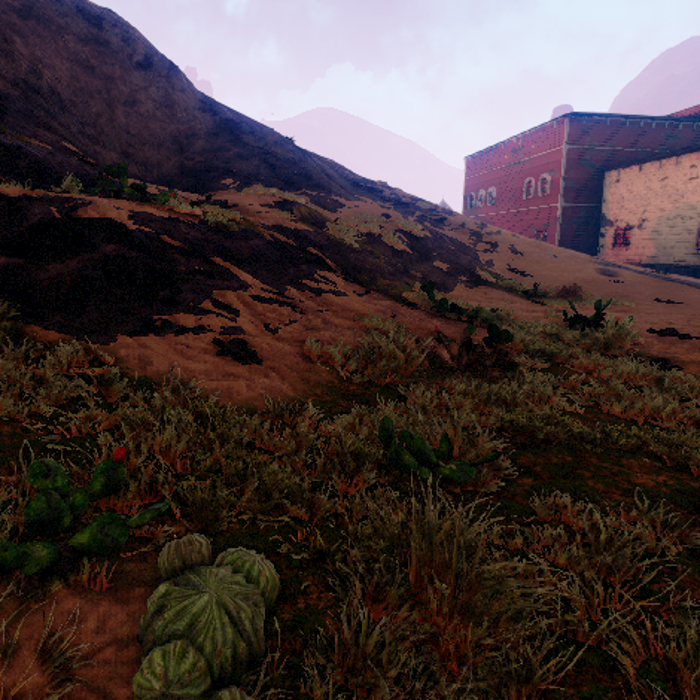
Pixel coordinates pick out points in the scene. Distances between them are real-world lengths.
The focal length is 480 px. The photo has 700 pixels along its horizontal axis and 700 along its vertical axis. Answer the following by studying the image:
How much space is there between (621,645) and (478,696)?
0.51 meters

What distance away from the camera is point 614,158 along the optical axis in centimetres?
3472

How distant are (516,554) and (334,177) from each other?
20533 millimetres

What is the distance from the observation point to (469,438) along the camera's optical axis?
3078 millimetres

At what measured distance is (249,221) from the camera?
8.00 meters

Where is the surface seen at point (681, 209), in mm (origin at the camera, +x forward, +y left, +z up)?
(27982, -18319, 8055)

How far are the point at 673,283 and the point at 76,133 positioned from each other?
19.6m

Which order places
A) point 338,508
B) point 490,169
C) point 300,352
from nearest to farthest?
point 338,508 < point 300,352 < point 490,169

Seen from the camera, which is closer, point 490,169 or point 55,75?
point 55,75

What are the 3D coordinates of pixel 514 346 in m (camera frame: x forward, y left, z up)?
(6.30, -2.04, 0.09)

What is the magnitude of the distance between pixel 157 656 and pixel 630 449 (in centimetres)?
314

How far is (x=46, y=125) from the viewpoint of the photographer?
9.36 m

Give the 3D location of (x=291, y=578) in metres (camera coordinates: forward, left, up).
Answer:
(1.86, 0.23, -0.84)

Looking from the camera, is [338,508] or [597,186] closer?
[338,508]

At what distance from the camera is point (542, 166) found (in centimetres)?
3633

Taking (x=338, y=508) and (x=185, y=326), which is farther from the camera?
(x=185, y=326)

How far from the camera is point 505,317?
27.1 feet

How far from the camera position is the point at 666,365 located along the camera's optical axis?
19.9ft

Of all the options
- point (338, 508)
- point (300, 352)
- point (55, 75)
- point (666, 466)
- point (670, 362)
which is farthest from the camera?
point (55, 75)

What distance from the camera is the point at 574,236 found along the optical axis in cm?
3537

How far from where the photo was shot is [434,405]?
147 inches

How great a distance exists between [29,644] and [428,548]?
4.18ft

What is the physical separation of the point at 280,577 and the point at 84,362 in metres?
2.14
